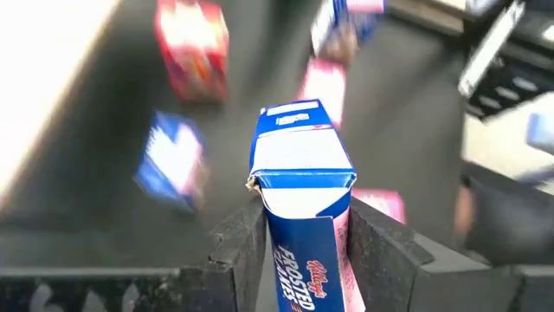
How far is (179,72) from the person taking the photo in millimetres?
347

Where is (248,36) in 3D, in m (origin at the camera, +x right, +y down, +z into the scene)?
(-0.053, -0.211, 0.485)

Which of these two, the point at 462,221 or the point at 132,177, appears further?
the point at 462,221

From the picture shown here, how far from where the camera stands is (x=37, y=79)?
0.409m

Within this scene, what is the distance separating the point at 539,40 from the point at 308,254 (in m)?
0.778

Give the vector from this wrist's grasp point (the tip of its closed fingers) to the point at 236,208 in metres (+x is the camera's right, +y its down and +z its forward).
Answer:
(-0.071, 0.052, 0.292)

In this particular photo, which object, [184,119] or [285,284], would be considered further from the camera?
[184,119]

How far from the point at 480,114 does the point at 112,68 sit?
2.824ft

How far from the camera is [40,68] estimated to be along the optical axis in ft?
1.357

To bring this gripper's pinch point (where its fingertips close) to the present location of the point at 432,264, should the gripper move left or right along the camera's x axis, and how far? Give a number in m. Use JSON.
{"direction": "right", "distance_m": 0.021}

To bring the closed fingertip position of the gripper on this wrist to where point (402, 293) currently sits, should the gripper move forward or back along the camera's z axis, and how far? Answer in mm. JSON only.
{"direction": "back", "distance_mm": 46}

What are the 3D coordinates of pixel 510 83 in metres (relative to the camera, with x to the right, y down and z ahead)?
(0.513, -0.166, 0.616)

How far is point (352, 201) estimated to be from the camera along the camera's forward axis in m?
0.098

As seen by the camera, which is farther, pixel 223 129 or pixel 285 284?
pixel 223 129

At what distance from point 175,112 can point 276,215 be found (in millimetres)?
381

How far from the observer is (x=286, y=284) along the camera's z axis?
103 millimetres

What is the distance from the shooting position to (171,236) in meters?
0.378

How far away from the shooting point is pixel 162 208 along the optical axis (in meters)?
0.387

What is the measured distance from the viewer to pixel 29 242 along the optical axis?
351mm

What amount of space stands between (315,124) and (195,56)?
254 mm

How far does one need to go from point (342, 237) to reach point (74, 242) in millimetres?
398

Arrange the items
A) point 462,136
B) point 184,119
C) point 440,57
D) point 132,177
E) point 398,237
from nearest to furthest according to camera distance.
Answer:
1. point 398,237
2. point 132,177
3. point 184,119
4. point 462,136
5. point 440,57

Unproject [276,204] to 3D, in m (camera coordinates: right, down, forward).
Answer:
(-0.001, 0.016, 0.094)

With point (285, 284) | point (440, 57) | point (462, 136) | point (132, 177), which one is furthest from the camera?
point (440, 57)

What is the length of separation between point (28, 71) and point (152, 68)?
17.4 centimetres

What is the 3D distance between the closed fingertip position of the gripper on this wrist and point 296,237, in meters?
0.018

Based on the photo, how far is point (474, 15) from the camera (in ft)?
1.814
